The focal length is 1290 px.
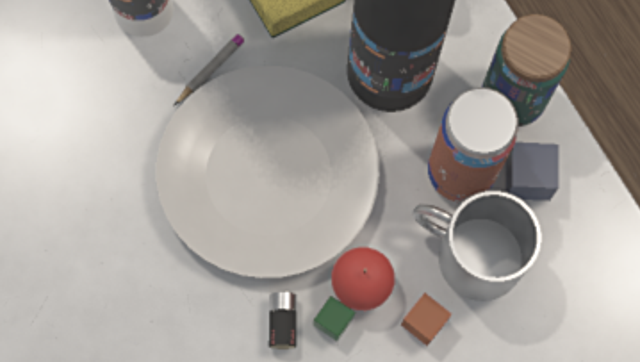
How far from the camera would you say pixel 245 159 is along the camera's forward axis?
1.273 metres

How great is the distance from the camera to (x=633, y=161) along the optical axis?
6.910 ft

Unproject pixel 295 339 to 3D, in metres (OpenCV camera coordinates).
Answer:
(-0.023, 0.148, 1.208)

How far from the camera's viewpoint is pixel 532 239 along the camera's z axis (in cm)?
119.4

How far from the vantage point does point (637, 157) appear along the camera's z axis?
82.99 inches

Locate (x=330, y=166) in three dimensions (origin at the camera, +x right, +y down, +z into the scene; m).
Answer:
(0.011, -0.014, 1.273)

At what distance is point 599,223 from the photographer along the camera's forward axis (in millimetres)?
1266

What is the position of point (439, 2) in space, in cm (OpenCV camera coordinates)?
(9.9, -14.8, 106.9)

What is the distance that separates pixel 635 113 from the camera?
6.990 feet

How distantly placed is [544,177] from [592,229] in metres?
0.081

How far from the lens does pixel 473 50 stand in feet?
4.317

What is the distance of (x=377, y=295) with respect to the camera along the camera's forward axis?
46.97 inches

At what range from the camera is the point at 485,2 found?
52.42 inches
